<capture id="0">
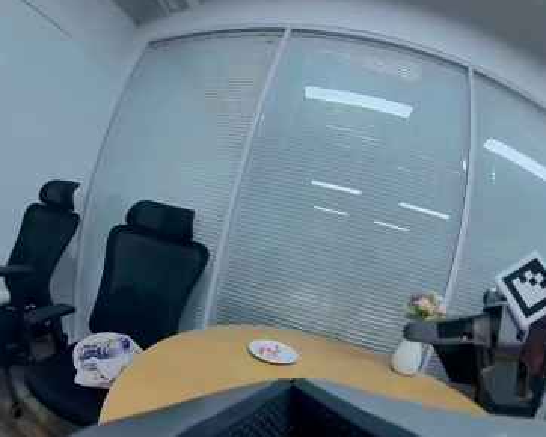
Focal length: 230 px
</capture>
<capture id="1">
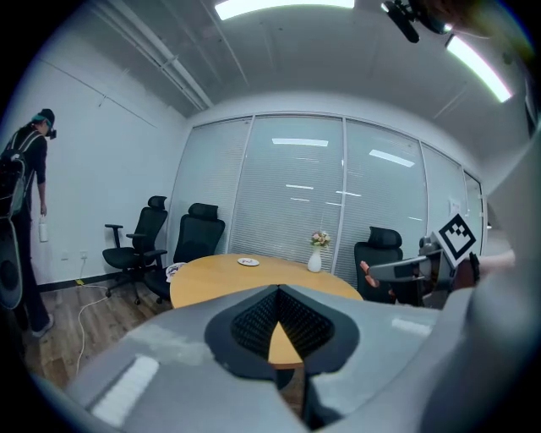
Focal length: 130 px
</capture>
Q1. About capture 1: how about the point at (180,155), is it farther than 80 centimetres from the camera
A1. Yes.

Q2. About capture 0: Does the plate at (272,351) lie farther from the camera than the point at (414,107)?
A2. No.

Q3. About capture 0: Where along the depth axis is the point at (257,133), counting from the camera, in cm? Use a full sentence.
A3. Relative to the camera, the point at (257,133) sits at a depth of 116.4 centimetres.

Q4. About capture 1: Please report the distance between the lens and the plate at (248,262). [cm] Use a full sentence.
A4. The plate at (248,262) is at a depth of 87.5 centimetres.

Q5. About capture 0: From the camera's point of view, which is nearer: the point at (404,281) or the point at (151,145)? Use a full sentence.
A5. Between the point at (404,281) and the point at (151,145), the lens is nearest to the point at (404,281).

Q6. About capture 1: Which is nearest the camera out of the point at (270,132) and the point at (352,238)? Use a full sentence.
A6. Looking at the point at (270,132) and the point at (352,238), the camera sits closer to the point at (352,238).

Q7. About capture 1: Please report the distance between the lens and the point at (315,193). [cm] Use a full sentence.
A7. The distance from the camera to the point at (315,193) is 117.3 centimetres.

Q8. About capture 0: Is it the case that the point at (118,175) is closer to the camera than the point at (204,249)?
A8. No.

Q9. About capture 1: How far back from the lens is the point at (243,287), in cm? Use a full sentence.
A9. The camera sees the point at (243,287) at a depth of 54.0 centimetres.

